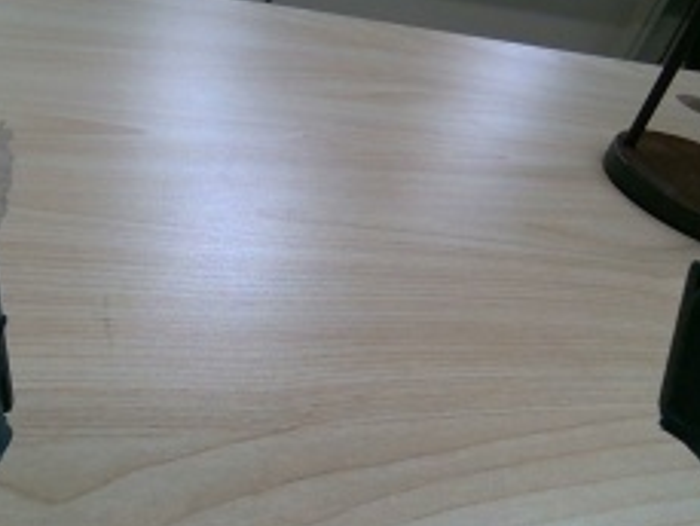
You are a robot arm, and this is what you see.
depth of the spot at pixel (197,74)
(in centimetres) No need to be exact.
31cm
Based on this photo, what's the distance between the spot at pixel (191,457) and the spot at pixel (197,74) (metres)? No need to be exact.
0.22m
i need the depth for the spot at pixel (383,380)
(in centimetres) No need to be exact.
19cm
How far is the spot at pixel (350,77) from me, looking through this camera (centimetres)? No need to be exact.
36cm
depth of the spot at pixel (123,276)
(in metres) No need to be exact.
0.19m
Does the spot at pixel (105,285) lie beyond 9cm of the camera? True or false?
true
